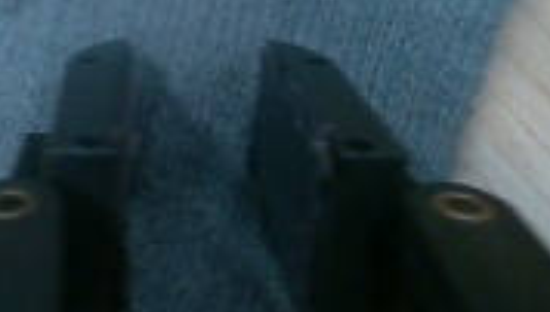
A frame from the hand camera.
[request] Depth of the spot at pixel <149, 118> from the viewer? Answer in centimetres.
[reply] 9.7 centimeters
[request] distance from camera to the spot at pixel <270, 189>? Answer in centimetres.
[reply] 9.1 centimeters
[request] What's the depth to the spot at pixel <393, 295>? Answer in centimetres.
[reply] 7.6 centimeters
